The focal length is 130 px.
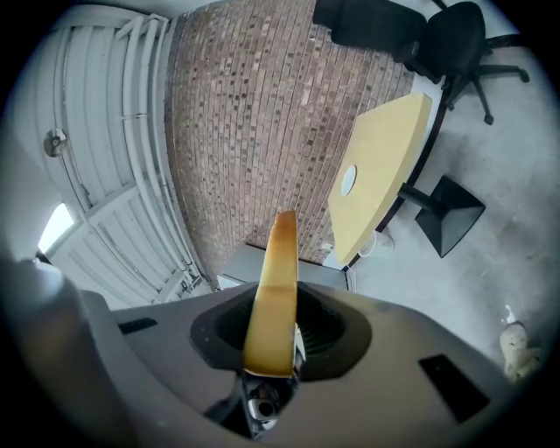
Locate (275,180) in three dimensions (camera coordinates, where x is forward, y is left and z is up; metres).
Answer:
(1.233, 0.059, 0.380)

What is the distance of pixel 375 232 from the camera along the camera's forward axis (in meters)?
1.03

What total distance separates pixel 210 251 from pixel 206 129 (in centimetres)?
210.2

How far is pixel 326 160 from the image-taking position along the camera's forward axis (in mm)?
1019

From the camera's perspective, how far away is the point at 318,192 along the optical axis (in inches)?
47.65

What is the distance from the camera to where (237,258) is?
1630 mm

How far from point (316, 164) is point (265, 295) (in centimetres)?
115.3

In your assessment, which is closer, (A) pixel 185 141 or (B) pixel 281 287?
(B) pixel 281 287

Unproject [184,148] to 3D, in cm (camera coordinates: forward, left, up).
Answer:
(119.6, 110.5, 82.2)

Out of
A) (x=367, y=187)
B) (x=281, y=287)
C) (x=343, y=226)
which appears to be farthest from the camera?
(x=343, y=226)

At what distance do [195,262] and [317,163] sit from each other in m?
3.43

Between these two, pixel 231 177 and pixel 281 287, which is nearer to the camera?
pixel 281 287

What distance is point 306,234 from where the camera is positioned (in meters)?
1.54

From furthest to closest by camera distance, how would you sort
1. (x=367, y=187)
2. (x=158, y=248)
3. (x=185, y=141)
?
(x=158, y=248), (x=185, y=141), (x=367, y=187)

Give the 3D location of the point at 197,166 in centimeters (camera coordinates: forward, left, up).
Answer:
(131.2, 96.6, 61.9)

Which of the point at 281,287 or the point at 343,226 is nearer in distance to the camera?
the point at 281,287

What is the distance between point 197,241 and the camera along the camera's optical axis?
228.9 centimetres

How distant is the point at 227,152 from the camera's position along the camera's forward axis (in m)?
1.15

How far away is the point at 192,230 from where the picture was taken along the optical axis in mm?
2099

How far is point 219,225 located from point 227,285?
0.85 meters

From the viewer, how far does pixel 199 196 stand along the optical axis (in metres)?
1.57

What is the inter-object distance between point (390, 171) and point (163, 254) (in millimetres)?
3290

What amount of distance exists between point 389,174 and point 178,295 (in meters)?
4.49
